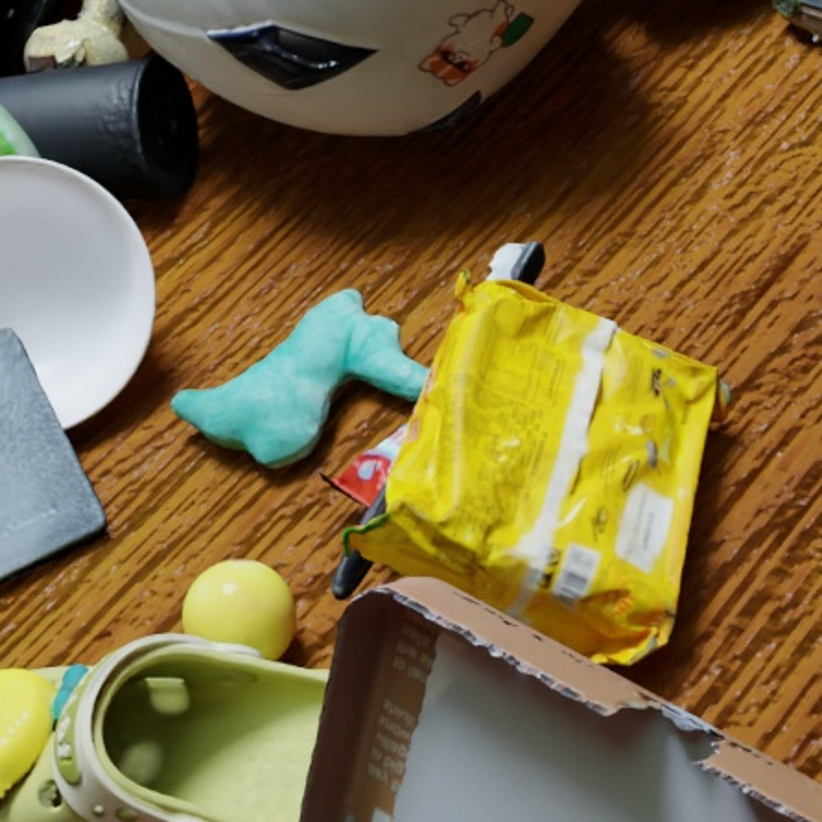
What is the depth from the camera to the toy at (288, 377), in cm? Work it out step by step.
Edges: (211, 441), (396, 323)
Actual size parallel to the image plane: about 8.8 cm
Size in the image = sqrt((396 - 211)^2 + (441 - 323)^2) = 219 px
Focal length: about 1690 px
Distance from the camera = focal length * actual size / size in the image = 1690 * 8.8 / 219 = 67.9 cm
